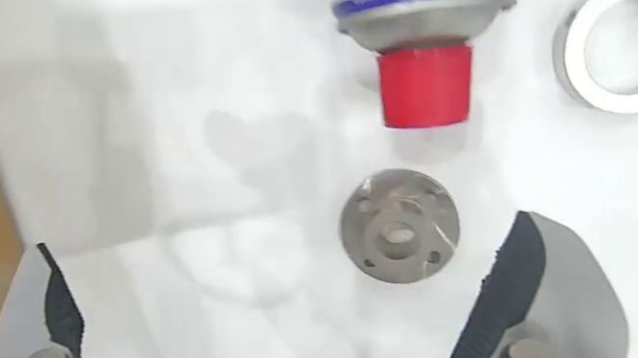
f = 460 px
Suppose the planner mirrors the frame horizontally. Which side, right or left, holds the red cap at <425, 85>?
left
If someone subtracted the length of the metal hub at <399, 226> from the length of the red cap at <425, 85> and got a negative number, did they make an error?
no
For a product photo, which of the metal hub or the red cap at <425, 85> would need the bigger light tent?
the metal hub
